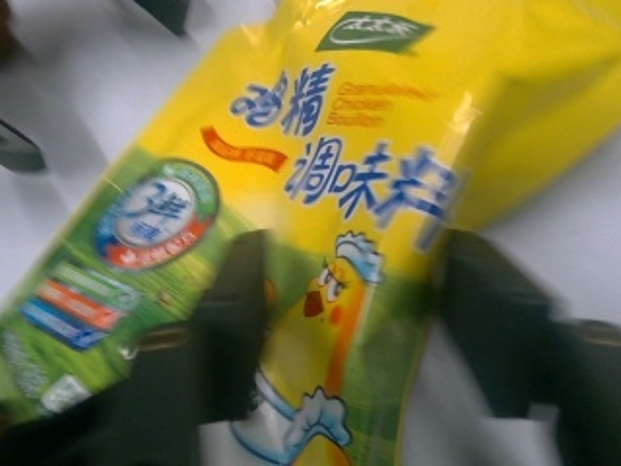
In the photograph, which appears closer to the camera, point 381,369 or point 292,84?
point 381,369

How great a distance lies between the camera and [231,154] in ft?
0.446

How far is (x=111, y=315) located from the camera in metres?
0.122

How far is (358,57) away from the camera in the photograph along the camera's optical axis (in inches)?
3.92

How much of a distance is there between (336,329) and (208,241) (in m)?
0.049

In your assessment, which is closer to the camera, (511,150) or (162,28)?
(511,150)

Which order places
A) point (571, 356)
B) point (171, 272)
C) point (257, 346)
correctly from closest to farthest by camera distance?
point (571, 356) < point (257, 346) < point (171, 272)

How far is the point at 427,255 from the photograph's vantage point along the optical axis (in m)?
0.083

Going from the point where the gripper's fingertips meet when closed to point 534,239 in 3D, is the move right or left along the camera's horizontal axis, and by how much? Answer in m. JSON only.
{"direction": "right", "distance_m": 0.048}

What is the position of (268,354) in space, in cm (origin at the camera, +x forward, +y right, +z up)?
(9.1, -0.9, -2.6)

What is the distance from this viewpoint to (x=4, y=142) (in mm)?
136

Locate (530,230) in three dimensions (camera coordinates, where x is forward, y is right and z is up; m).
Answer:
(0.110, 0.059, 0.001)

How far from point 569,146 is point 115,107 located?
0.557 feet

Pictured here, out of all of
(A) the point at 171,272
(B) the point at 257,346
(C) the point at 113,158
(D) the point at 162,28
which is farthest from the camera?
(D) the point at 162,28

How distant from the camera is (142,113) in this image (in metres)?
0.175

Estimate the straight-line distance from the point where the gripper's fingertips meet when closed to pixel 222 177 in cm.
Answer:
5.1

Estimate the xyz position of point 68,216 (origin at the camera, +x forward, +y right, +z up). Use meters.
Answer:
(0.161, -0.092, 0.006)

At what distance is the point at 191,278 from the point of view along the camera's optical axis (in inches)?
4.03

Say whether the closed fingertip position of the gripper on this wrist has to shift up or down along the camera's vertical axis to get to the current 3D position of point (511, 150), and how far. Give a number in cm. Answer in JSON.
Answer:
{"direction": "up", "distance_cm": 2.6}

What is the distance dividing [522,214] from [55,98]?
20.3 centimetres

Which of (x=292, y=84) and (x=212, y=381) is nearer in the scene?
(x=212, y=381)

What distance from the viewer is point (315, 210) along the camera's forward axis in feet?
0.302

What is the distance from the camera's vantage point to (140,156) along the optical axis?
0.485 ft

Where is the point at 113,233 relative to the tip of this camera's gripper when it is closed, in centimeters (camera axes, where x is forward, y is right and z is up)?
(2.1, -7.3, 0.8)

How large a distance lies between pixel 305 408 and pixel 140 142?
0.375ft

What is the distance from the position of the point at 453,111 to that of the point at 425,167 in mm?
13

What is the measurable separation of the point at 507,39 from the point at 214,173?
0.291 ft
